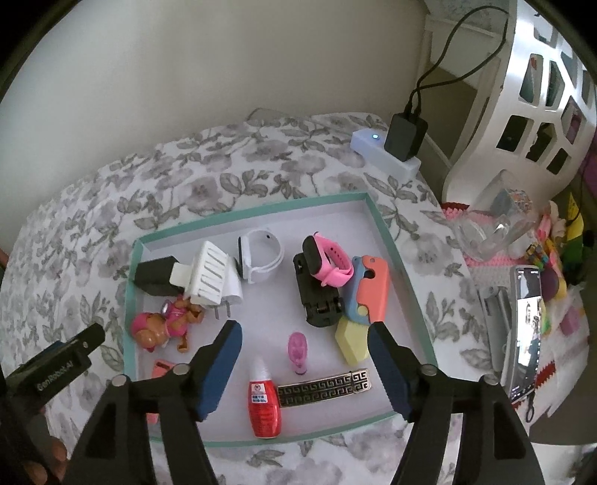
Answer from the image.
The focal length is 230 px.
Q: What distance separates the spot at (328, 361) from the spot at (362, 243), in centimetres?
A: 13.3 centimetres
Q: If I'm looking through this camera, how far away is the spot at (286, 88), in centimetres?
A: 37.3 centimetres
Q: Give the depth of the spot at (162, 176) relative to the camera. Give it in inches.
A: 13.0 inches
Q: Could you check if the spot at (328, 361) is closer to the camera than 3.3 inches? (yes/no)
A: No
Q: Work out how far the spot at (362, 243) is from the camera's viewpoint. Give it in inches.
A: 10.0 inches
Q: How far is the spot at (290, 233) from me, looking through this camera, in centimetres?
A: 26.1 centimetres
